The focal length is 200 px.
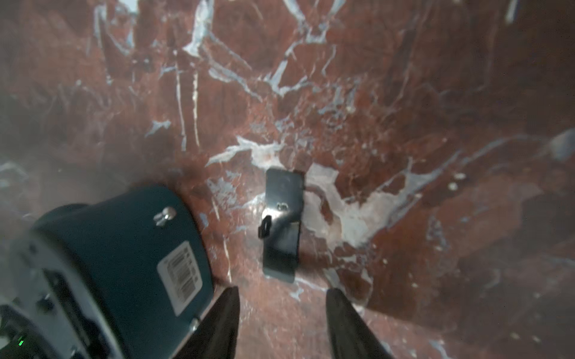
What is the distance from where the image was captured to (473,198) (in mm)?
69

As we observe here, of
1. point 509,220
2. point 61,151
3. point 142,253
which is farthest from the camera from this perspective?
point 61,151

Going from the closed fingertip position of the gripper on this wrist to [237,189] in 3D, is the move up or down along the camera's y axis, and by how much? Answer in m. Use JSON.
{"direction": "up", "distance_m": 0.047}

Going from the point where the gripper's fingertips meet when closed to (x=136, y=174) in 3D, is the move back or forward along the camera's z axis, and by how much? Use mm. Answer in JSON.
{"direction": "forward", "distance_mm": 31}

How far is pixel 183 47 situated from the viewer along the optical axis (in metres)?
0.090

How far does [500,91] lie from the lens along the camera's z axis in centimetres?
5.9

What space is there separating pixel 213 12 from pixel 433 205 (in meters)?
0.109

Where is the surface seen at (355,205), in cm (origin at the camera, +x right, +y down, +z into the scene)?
(3.1, 1.0, 8.4)

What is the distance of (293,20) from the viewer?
0.236 ft

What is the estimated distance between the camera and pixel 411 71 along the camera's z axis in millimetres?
65

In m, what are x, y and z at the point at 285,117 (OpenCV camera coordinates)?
(0.002, -0.024, 0.083)

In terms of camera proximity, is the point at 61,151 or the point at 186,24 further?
the point at 61,151

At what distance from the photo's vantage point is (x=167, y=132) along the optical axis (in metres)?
0.107

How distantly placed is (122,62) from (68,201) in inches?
5.17

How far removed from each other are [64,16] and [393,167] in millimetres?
179

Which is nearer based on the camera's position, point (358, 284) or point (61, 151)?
point (358, 284)

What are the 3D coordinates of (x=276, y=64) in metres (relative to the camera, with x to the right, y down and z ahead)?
(-0.002, -0.042, 0.078)

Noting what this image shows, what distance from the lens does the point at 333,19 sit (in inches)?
2.67

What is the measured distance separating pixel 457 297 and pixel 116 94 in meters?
0.186

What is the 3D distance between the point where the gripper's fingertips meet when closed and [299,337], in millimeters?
42

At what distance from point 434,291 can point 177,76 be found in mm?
143

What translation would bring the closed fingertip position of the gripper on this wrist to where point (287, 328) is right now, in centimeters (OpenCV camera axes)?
(0.4, 3.1, 2.3)

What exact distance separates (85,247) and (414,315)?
5.38 inches

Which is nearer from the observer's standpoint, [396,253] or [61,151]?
[396,253]

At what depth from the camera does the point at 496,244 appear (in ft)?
0.231

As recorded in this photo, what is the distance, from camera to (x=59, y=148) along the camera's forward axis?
0.479 feet

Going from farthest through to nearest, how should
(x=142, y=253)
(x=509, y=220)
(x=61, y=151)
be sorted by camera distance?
(x=61, y=151), (x=142, y=253), (x=509, y=220)
